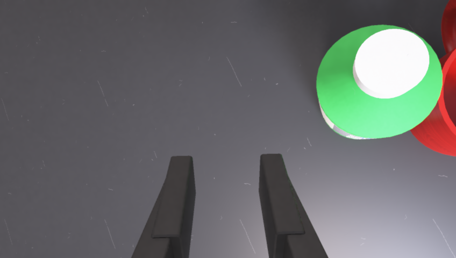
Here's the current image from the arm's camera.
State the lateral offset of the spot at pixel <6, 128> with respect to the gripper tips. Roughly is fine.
left by 12 inches

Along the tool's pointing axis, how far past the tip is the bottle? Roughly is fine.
about 1 inch

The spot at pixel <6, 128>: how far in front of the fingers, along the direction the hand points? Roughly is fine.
about 11 inches

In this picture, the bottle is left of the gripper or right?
right

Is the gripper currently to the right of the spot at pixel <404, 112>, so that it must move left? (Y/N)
N

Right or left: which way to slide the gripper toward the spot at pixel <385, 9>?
right

